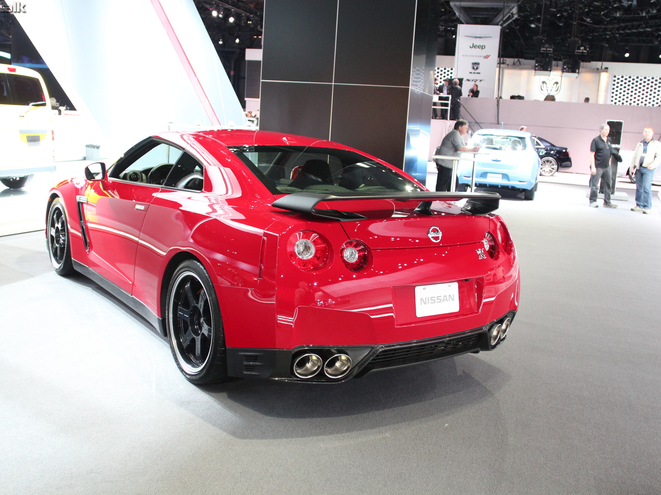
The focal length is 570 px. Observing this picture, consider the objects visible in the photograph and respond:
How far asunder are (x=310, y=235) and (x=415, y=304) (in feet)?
1.73

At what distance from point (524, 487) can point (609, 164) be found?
1070 cm

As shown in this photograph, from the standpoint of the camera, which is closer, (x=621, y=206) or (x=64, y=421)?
(x=64, y=421)

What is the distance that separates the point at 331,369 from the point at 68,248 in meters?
2.82

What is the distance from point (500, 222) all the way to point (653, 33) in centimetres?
3044

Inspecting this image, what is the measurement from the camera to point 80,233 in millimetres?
3974

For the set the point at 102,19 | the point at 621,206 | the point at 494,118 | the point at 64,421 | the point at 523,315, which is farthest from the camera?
the point at 494,118

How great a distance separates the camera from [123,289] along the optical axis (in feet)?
11.1

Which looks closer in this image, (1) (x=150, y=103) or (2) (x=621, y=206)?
(1) (x=150, y=103)

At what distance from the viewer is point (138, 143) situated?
3.58 metres

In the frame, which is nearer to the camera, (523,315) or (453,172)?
(523,315)

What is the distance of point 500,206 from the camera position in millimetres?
10701

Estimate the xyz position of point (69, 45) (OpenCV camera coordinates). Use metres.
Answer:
(-3.20, -2.48, 7.01)

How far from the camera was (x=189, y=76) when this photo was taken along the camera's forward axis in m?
10.3

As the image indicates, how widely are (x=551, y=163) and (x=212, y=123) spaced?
12240 mm

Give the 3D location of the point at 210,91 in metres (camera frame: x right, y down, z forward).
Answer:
(-2.38, -3.09, 11.31)

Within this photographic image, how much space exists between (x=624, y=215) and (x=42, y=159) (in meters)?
9.64

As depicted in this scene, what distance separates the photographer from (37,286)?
4244 mm

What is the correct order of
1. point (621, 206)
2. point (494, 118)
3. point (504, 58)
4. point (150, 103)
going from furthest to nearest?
point (504, 58) > point (494, 118) > point (621, 206) > point (150, 103)

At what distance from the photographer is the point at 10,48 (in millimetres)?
7183

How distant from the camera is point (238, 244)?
2350 mm

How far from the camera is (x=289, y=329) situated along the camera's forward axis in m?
2.22

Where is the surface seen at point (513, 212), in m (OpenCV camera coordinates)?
(3.22, -0.61, 10.04)
